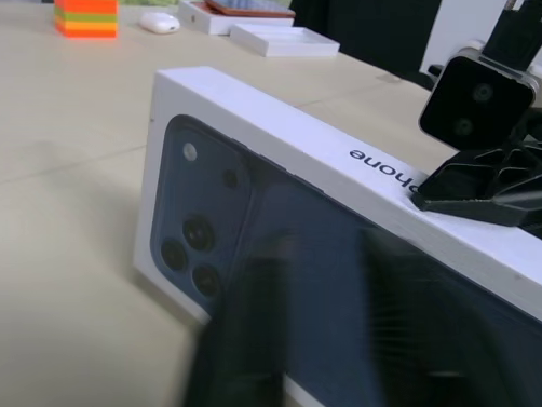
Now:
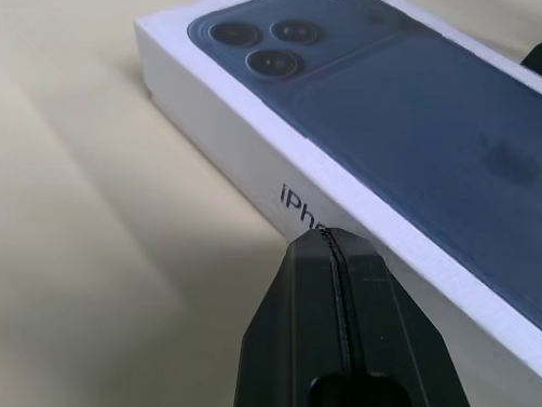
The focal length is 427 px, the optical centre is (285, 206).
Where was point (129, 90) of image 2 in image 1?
hidden
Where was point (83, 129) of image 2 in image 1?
hidden
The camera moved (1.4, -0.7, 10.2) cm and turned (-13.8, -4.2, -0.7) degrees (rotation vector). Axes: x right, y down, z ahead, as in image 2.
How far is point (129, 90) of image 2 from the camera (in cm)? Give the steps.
In image 1: hidden, so can't triangulate
Estimated depth ≈ 15.6 cm
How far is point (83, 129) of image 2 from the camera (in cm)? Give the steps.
In image 1: hidden, so can't triangulate
Estimated depth ≈ 13.9 cm
